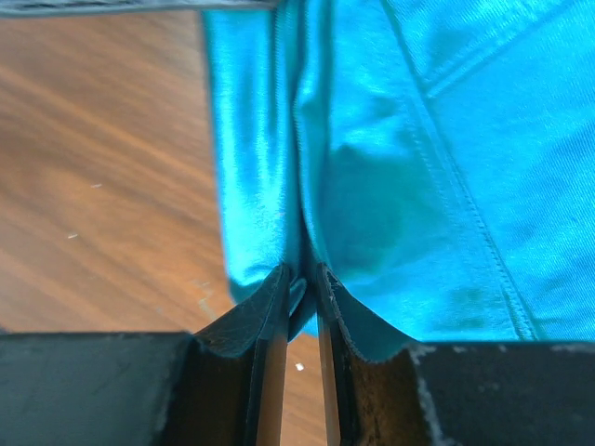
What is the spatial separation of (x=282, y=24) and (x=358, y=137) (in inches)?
1.76

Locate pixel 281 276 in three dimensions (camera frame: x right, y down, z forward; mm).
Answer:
(-8, 16, 126)

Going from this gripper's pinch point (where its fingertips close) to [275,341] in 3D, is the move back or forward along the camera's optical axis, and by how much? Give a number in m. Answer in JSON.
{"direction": "back", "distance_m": 0.065}

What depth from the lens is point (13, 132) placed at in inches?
7.08

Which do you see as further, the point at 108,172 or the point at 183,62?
the point at 108,172

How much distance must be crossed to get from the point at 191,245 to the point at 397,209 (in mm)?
105

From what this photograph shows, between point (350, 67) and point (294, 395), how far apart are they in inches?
7.56

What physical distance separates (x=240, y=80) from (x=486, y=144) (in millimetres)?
88

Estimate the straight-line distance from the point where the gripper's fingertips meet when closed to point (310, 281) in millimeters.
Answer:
9

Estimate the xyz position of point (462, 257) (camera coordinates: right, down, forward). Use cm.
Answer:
(6.2, 1.1, 14.4)

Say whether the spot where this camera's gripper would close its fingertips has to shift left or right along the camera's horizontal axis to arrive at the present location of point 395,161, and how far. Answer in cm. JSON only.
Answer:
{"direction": "right", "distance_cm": 3.4}

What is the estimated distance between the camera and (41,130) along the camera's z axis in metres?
0.17

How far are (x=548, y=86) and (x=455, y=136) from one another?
2.9 cm

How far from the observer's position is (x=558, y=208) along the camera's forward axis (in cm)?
12.4

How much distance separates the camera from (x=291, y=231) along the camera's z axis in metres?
0.15

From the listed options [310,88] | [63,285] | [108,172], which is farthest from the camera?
[63,285]

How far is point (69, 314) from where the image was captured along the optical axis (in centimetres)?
25.5

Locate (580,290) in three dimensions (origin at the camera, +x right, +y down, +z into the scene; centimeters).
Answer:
(10.4, 2.3, 13.6)

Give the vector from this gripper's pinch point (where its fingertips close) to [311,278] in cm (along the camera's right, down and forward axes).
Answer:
(0.4, 0.3, 0.6)

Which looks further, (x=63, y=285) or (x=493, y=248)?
(x=63, y=285)

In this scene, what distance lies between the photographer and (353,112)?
0.417 feet

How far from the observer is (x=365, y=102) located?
0.12 m

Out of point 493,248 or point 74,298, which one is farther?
point 74,298

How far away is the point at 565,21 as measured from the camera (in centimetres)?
9.8

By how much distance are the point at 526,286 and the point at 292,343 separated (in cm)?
11.9

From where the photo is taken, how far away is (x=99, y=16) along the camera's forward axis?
0.447 feet

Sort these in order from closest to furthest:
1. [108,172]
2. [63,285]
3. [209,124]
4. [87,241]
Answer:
[209,124] < [108,172] < [87,241] < [63,285]
